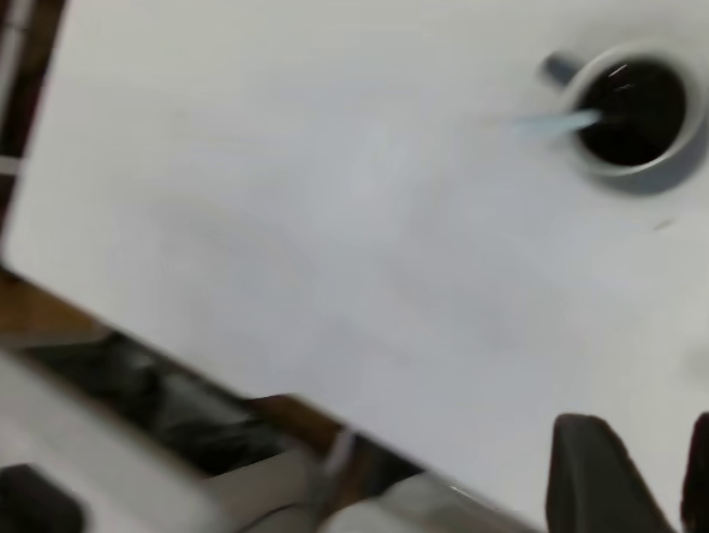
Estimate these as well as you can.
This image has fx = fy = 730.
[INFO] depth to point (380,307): 63.5cm
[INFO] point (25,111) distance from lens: 213.6cm
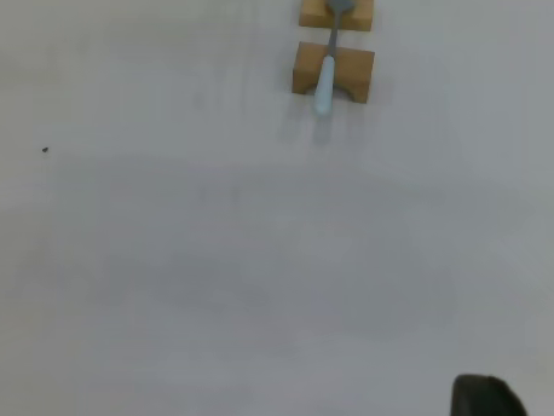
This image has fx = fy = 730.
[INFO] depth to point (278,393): 46.6cm
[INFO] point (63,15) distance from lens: 62.8cm
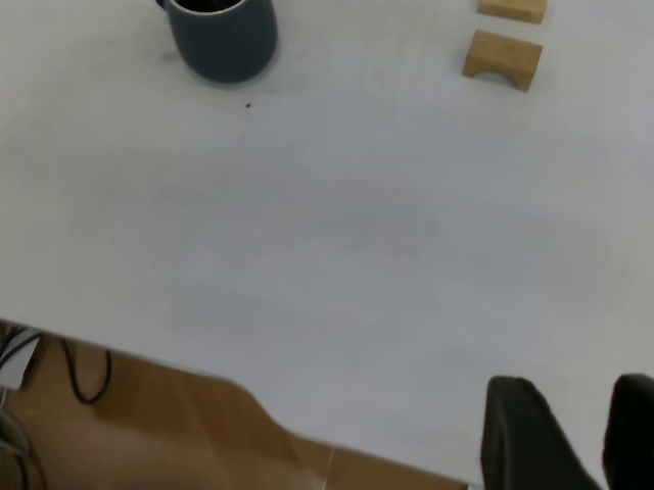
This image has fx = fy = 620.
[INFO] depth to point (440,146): 54.4cm
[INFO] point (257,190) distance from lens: 53.6cm
